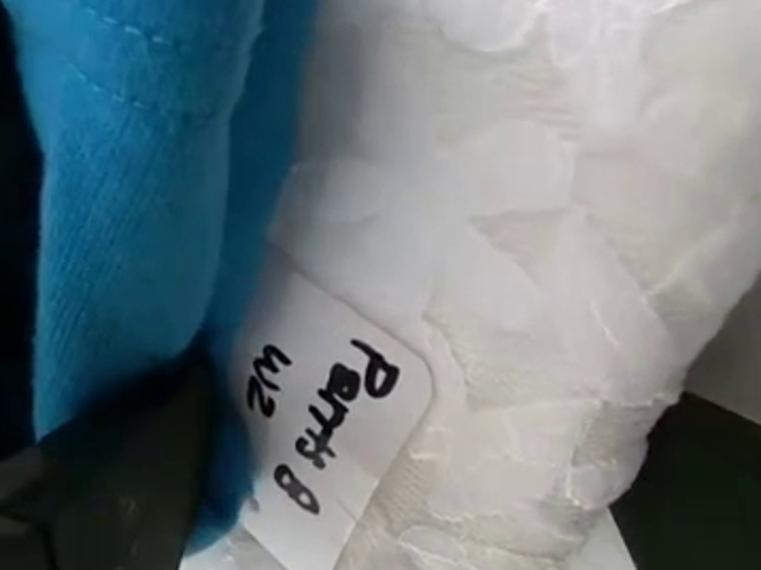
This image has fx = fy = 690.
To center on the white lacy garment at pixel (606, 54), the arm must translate right.
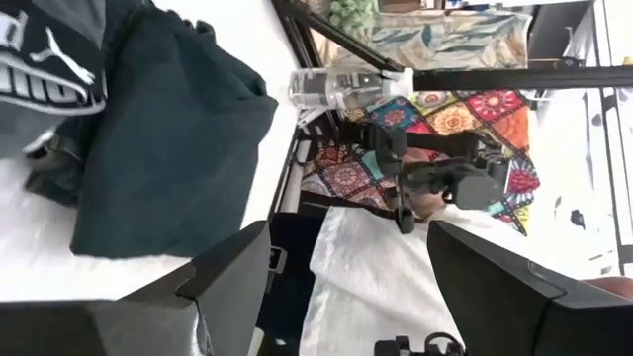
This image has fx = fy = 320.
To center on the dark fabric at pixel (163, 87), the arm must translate left.
